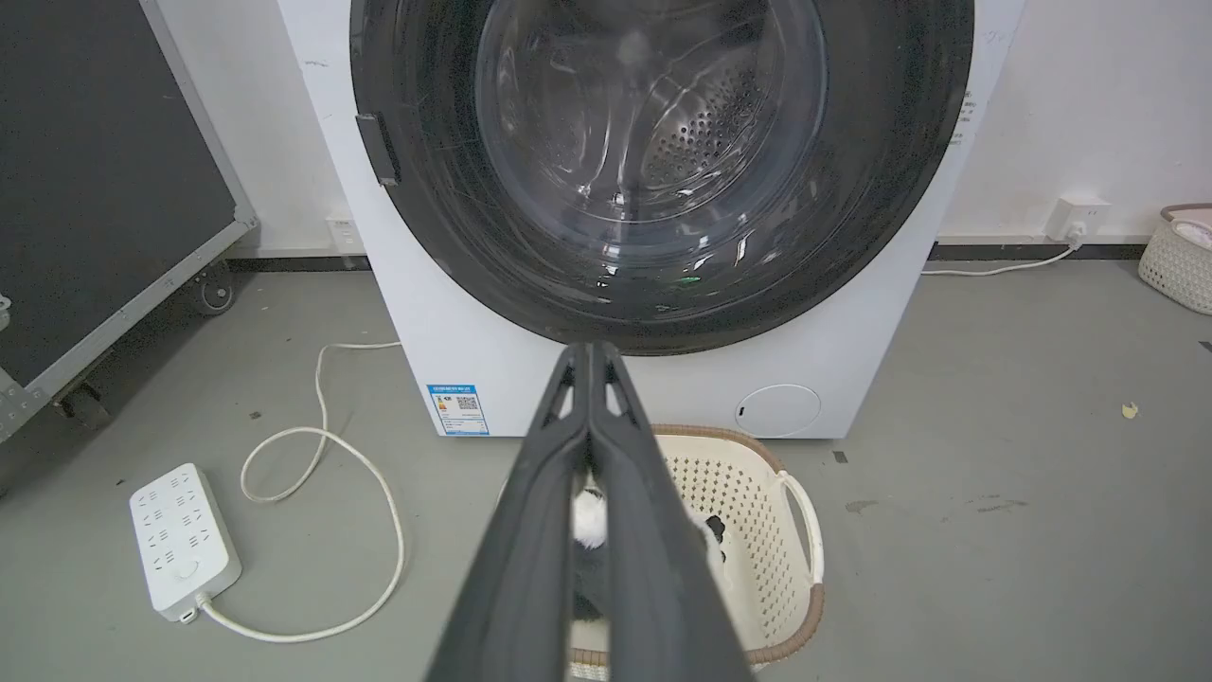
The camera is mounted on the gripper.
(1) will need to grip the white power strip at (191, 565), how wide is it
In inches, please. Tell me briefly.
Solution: The white power strip at (191, 565) is roughly 4.2 in across.
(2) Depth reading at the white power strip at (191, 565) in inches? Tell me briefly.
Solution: From the lens, the white power strip at (191, 565) is about 22.4 in away.
